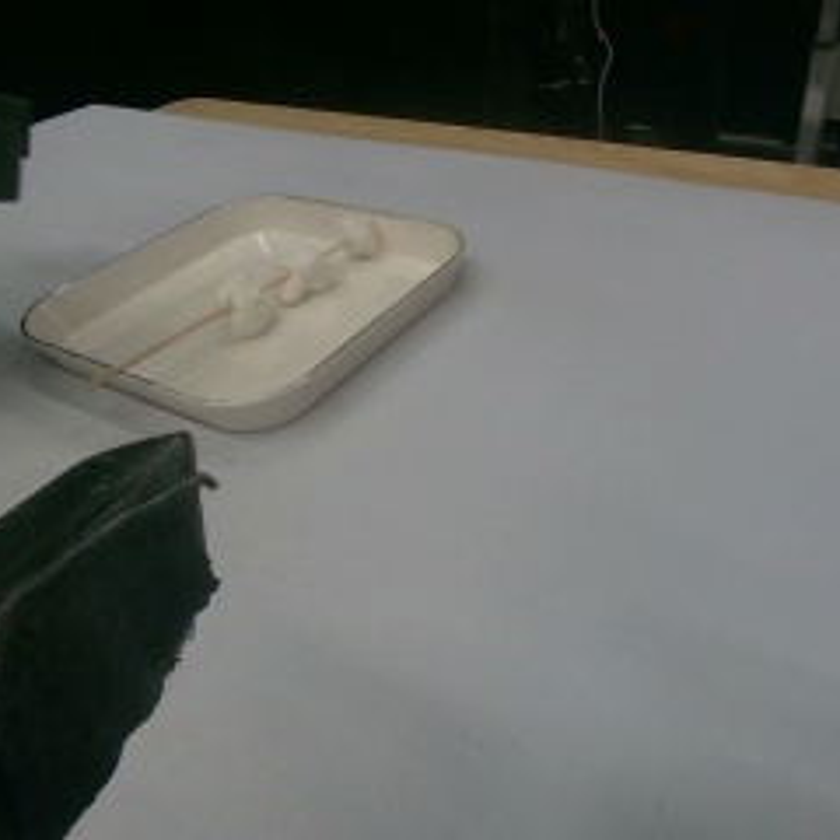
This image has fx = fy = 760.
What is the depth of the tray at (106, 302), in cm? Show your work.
True span ≈ 15.6 cm
Edge pixels: (112, 388), (428, 222)
Span in pixels = √((428 - 112)² + (388 - 222)²) = 357 px
Depth = focal length · true span / span in pixels = 760 · 15.6 / 357 = 33.2 cm
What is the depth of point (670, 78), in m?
1.714
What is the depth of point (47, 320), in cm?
32.4
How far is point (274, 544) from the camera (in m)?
0.229
